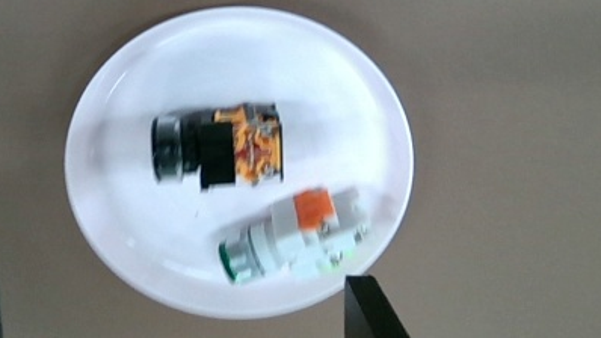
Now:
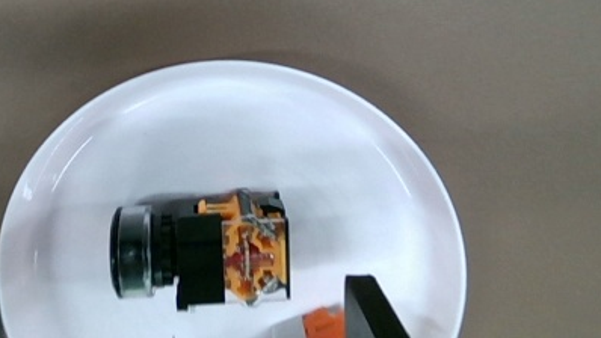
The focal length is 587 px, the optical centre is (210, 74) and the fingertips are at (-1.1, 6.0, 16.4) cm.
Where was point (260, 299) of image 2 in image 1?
[261, 182]
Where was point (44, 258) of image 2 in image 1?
[99, 156]
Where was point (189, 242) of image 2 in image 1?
[209, 142]
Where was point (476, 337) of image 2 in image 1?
[422, 209]
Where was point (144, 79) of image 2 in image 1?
[172, 22]
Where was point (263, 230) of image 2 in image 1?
[263, 132]
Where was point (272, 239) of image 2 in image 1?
[270, 138]
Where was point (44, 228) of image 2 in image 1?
[98, 133]
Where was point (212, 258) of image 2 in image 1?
[225, 153]
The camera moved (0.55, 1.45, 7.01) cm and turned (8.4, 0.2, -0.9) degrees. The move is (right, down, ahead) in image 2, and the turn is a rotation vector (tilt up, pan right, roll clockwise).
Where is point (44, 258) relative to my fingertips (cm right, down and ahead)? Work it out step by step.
Same point in image 1: (99, 156)
Lens distortion: small
With the camera's turn undone = (99, 156) rotated by (-8.4, -0.2, 0.9) degrees = (91, 244)
Parallax in x = 91 - 44 = 47 px
Pixels from centre = 91 - 210 = -119 px
Depth = (focal length · move right - pixels from centre · move ahead) / parallax = (587 · 0.55 - (-119) · 7.01) / 47 = (322.85 - (-834.19)) / 47 = 1157.04 / 47 = 24.6 cm
Right of the camera = (x - centre x) · depth / focal length = (44 - 210) · 24.6 / 587 = -7.0 cm
Down from the camera = (y - centre y) · depth / focal length = (258 - 74) · 24.6 / 587 = 7.7 cm
From the fingertips = (right, down, depth) - fingertips = (-7.0, 7.7, 24.6) - (-1.1, 6.0, 16.4) = (-5.9, 1.7, 8.2) cm
If I closed now, would that point be between the fingertips? no
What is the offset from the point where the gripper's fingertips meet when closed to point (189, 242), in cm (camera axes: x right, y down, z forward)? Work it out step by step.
Same point in image 1: (209, 142)
Lens distortion: small
With the camera's turn undone = (209, 142) rotated by (-8.4, -0.2, 0.9) degrees = (205, 231)
Parallax in x = 205 - 189 = 16 px
Pixels from centre = 205 - 210 = -5 px
Depth = (focal length · move right - pixels from centre · move ahead) / parallax = (587 · 0.55 - (-5) · 7.01) / 16 = (322.85 - (-35.05)) / 16 = 357.9 / 16 = 22.4 cm
Right of the camera = (x - centre x) · depth / focal length = (189 - 210) · 22.4 / 587 = -0.8 cm
Down from the camera = (y - centre y) · depth / focal length = (242 - 74) · 22.4 / 587 = 6.4 cm
From the fingertips = (right, down, depth) - fingertips = (-0.8, 6.4, 22.4) - (-1.1, 6.0, 16.4) = (0.3, 0.4, 6.0) cm
If I closed now, would that point be between the fingertips? no
